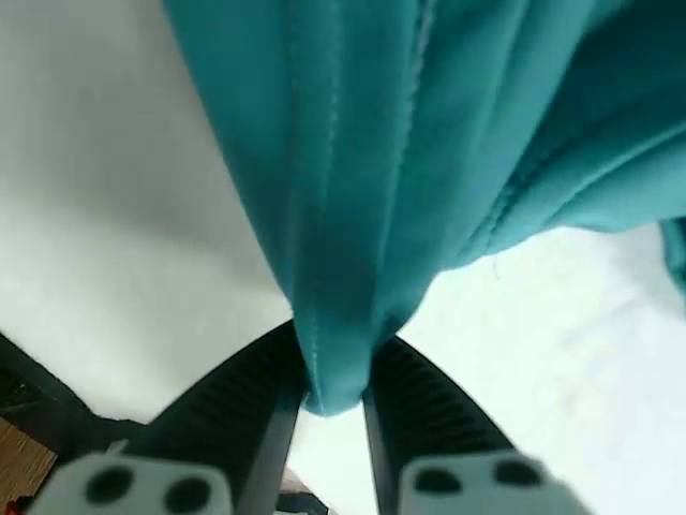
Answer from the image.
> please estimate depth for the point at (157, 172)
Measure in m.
The depth is 0.128 m.
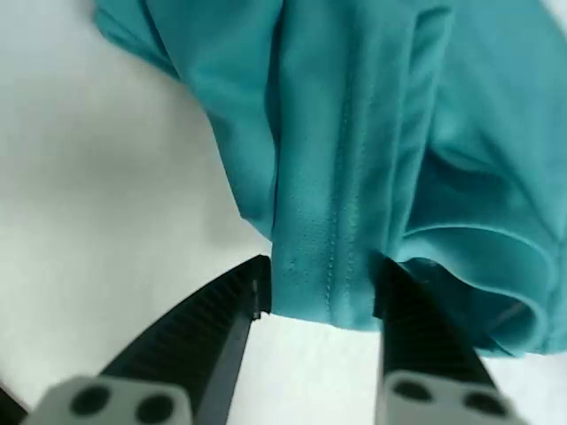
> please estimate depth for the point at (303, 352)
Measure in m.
The depth is 0.203 m.
